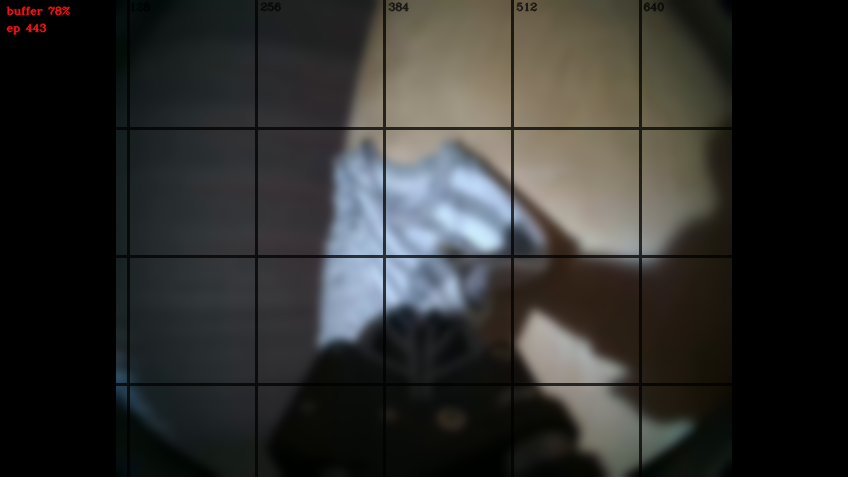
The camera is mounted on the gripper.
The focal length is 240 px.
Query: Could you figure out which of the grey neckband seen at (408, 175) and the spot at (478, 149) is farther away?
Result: the grey neckband seen at (408, 175)
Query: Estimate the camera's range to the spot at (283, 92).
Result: About 75 centimetres from the camera.
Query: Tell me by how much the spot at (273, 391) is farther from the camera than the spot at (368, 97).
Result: My estimate is 105 centimetres.
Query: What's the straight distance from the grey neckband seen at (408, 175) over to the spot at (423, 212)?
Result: They're about 5 centimetres apart.
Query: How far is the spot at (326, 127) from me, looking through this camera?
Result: I'd say 88 centimetres.
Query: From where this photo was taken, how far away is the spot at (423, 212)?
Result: 21 centimetres from the camera.
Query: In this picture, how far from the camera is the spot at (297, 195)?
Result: Estimated at 95 centimetres.
